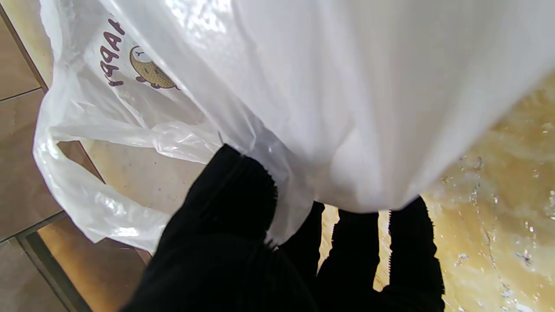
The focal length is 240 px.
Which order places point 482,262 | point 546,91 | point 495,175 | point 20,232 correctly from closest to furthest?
1. point 546,91
2. point 495,175
3. point 482,262
4. point 20,232

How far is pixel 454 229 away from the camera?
6.95 inches

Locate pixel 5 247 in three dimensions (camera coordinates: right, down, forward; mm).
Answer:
(-456, 149, 390)

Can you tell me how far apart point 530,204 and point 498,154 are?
0.103ft

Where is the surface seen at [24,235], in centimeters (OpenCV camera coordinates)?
(-43.8, 13.2, 40.4)

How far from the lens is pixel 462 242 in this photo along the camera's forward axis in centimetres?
17.5

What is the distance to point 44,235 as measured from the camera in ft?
1.374

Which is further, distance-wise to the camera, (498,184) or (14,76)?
(14,76)

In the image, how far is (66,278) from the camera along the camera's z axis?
1.386 ft

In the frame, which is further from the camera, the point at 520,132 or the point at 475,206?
the point at 475,206

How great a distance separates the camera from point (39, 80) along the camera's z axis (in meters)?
0.440

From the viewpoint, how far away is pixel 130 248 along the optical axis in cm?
47.5

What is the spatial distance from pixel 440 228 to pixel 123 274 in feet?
1.792

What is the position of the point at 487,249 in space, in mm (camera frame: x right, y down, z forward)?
(146, 62, 160)

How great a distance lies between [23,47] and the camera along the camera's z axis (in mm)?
438

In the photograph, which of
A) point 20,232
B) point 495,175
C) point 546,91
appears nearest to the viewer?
point 546,91

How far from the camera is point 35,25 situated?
449 millimetres

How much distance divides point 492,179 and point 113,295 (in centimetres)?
59.5

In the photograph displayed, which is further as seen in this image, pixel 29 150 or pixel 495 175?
pixel 29 150

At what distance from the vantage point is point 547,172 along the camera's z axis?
11.2 centimetres

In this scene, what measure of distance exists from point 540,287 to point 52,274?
2.083 ft

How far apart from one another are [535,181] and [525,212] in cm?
2.2

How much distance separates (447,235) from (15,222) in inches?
24.61
